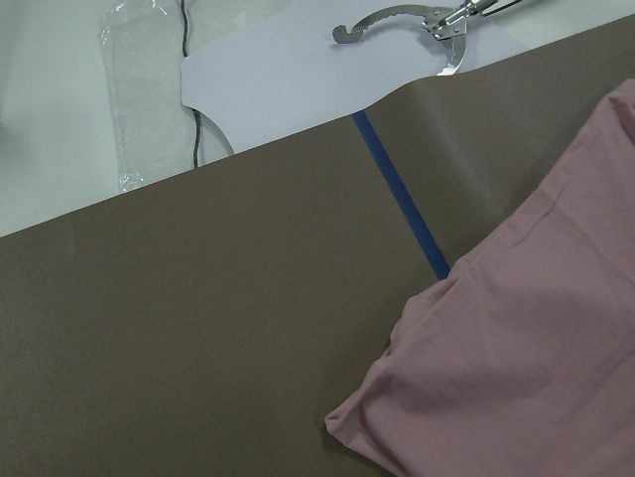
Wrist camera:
**whats closer to the camera the spot at 270,71 or the spot at 343,148**
The spot at 343,148 is nearer.

**whats closer to the camera the spot at 204,263 or the spot at 563,334**
The spot at 563,334 is nearer.

**Checking: how far is the spot at 142,266 from my camera right now?**
That's 322 millimeters.

**Let me check the distance from the spot at 343,148 to the spot at 270,71.**
I get 236 millimeters.

